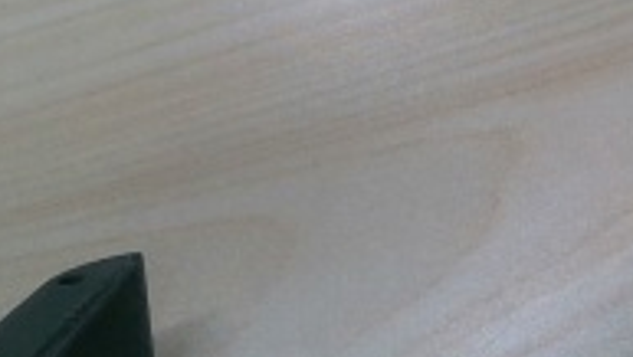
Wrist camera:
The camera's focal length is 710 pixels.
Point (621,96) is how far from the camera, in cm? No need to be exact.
13 centimetres.

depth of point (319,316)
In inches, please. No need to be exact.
4 inches.

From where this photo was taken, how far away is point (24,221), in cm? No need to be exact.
12 centimetres.

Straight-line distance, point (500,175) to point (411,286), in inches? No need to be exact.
1 inch.

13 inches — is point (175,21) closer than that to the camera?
Yes.

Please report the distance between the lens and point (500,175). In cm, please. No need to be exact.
12 centimetres.

